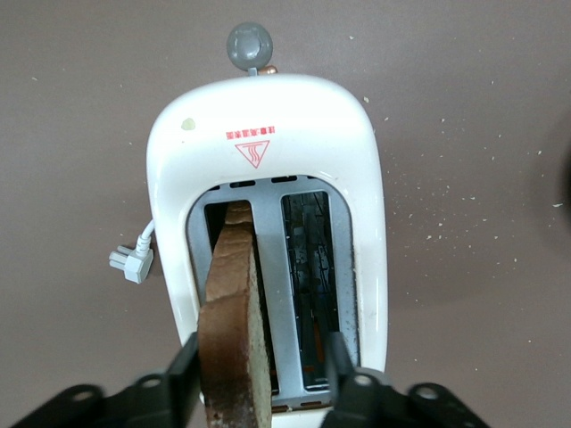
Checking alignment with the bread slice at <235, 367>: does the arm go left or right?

left

